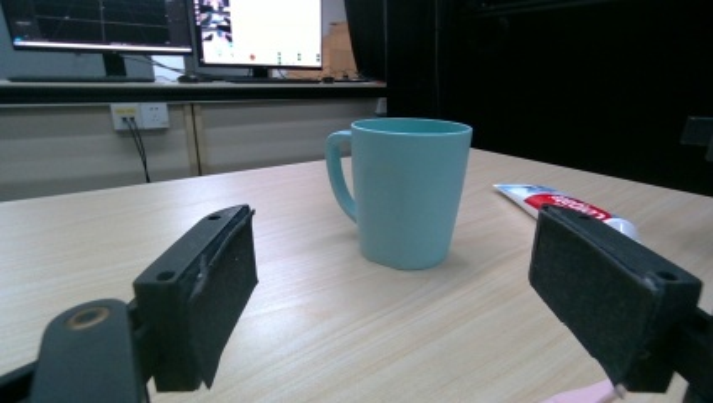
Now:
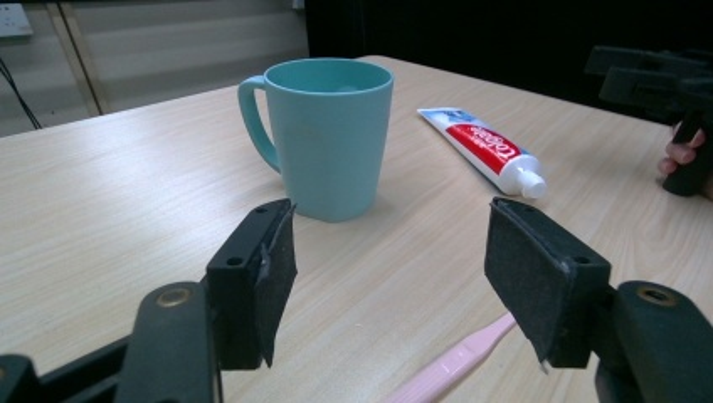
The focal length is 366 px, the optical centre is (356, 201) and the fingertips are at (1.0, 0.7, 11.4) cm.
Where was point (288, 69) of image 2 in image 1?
[372, 122]
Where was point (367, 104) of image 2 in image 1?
[446, 148]
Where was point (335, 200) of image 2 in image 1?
[406, 246]
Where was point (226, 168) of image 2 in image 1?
[304, 219]
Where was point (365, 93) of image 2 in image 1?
[444, 136]
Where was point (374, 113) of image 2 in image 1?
[452, 157]
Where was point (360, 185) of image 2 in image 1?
[434, 232]
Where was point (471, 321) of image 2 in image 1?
[562, 381]
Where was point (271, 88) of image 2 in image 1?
[356, 131]
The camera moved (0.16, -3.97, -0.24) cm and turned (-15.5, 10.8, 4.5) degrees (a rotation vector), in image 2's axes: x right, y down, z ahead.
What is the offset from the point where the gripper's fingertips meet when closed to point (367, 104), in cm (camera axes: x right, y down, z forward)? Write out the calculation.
Match in image 1: (446, 148)
Lens distortion: small
Without the rotation = (446, 148) rotated by (15.5, -10.8, -4.5) degrees = (371, 38)
Disparity in y = 38 − 104 = -66 px
Pixels from centre = 38 − 201 = -163 px
Depth = (focal length × move down − pixels from centre × move ahead) / disparity = (366 × (-3.97) − (-163) × (-0.24)) / (-66) = (-1453.02 − 39.12) / (-66) = -1492.14 / (-66) = 22.6 cm
Right of the camera = (x − centre x) × depth / focal length = (367 − 356) × 22.6 / 366 = 0.7 cm
Down from the camera = (y − centre y) × depth / focal length = (104 − 201) × 22.6 / 366 = -6.0 cm
From the fingertips = (right, down, depth) − fingertips = (0.7, -6.0, 22.6) − (1.0, 0.7, 11.4) = (-0.3, -6.7, 11.2) cm
Between the fingers? no
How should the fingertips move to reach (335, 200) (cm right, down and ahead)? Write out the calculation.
Match in image 1: (406, 246)
Lens distortion: small
Without the rotation = (406, 246) rotated by (15.5, -10.8, -4.5) degrees = (336, 145)
Disparity in y = 145 − 200 = -55 px
Pixels from centre = 145 − 201 = -56 px
Depth = (focal length × move down − pixels from centre × move ahead) / disparity = (366 × (-3.97) − (-56) × (-0.24)) / (-55) = (-1453.02 − 13.44) / (-55) = -1466.46 / (-55) = 26.7 cm
Right of the camera = (x − centre x) × depth / focal length = (335 − 356) × 26.7 / 366 = -1.5 cm
Down from the camera = (y − centre y) × depth / focal length = (200 − 201) × 26.7 / 366 = -0.1 cm
From the fingertips = (right, down, depth) − fingertips = (-1.5, -0.1, 26.7) − (1.0, 0.7, 11.4) = (-2.5, -0.8, 15.3) cm
Between the fingers? no
